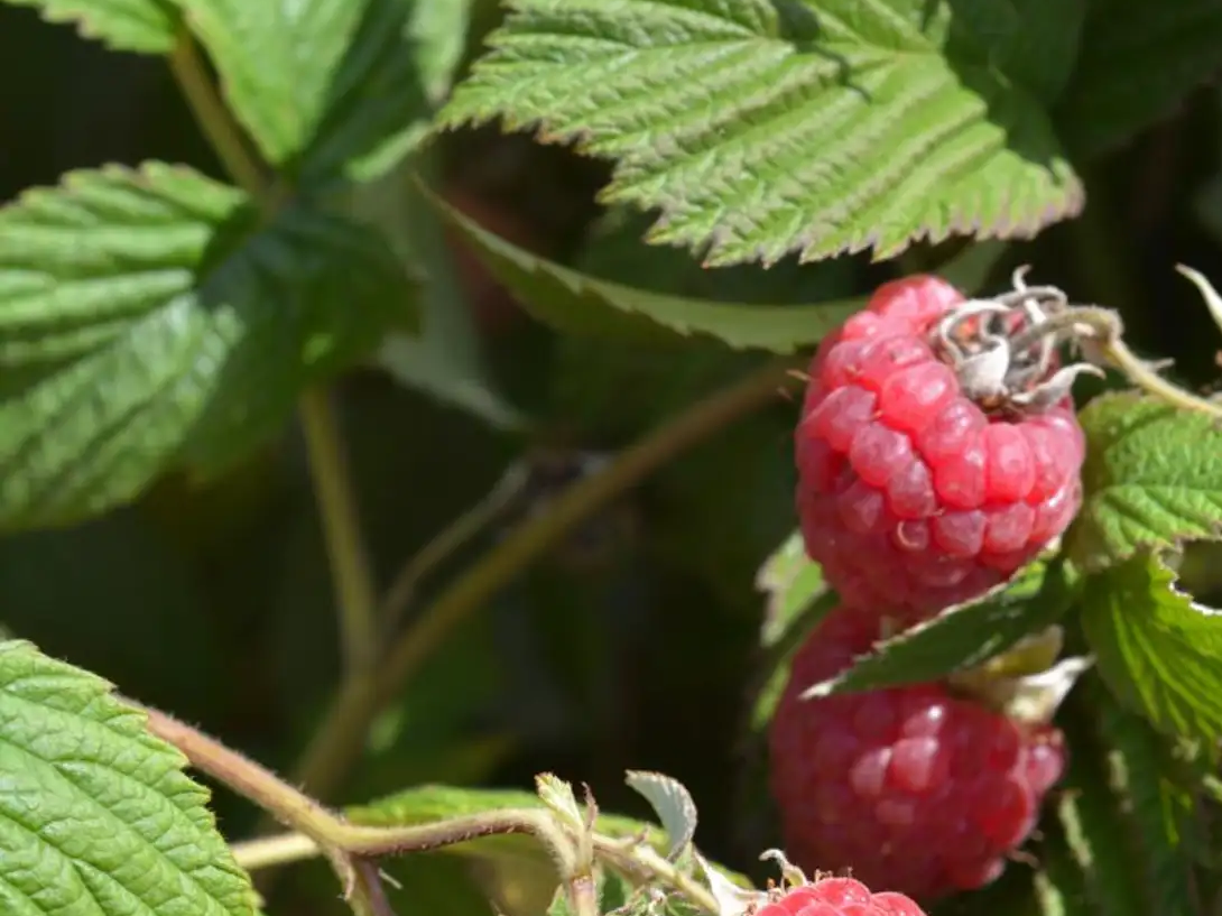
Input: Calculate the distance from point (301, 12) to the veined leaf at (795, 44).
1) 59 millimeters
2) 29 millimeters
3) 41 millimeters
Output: 1)
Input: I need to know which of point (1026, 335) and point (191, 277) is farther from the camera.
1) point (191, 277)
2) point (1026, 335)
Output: 1)
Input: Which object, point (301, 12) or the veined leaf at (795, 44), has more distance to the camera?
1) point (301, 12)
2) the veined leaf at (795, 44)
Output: 1)
